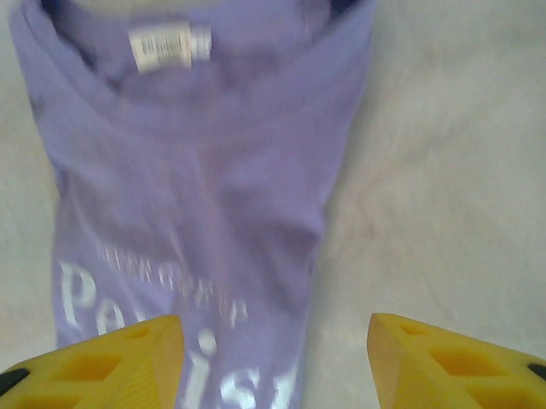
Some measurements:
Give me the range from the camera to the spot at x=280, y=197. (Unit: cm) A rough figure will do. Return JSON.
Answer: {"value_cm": 16}
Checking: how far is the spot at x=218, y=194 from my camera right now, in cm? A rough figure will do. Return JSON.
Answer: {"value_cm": 16}
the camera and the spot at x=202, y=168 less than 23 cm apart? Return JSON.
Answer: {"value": true}
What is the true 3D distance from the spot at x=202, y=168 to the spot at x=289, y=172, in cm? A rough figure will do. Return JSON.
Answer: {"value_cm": 4}
